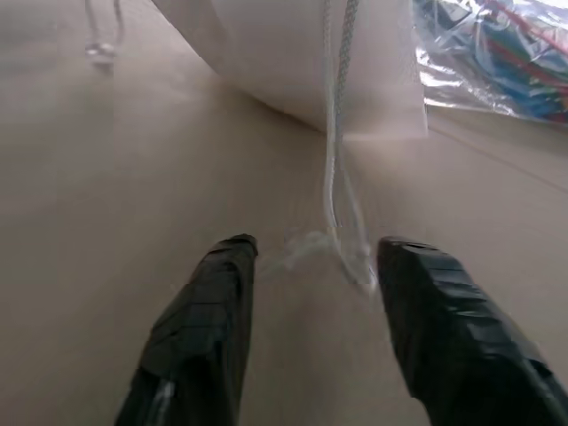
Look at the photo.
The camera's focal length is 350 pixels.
Q: I'm checking: the spot at (419,221) further than 12 inches from the camera?
(A) No
(B) Yes
A: A
Q: I'm checking: the spot at (517,157) further than 5 inches from the camera?
(A) No
(B) Yes
A: B
Q: I'm checking: the spot at (211,279) further than 1 inch from the camera?
(A) Yes
(B) No
A: A
Q: I'm checking: the spot at (468,124) further than 5 inches from the camera?
(A) Yes
(B) No
A: A
Q: I'm checking: the spot at (523,36) further than 7 inches from the camera?
(A) Yes
(B) No
A: A
